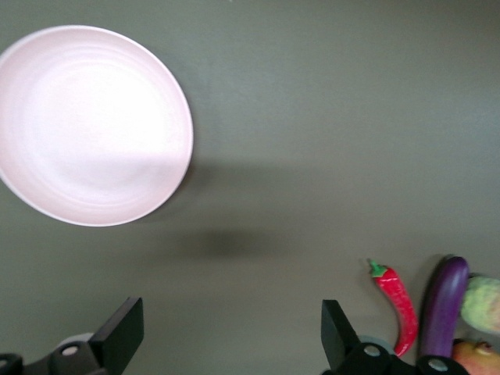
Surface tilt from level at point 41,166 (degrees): 15
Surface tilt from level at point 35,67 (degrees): 32
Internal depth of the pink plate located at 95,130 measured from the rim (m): 0.020
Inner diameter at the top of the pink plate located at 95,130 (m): 0.192
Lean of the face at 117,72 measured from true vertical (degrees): 84
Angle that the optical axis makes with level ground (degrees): 76
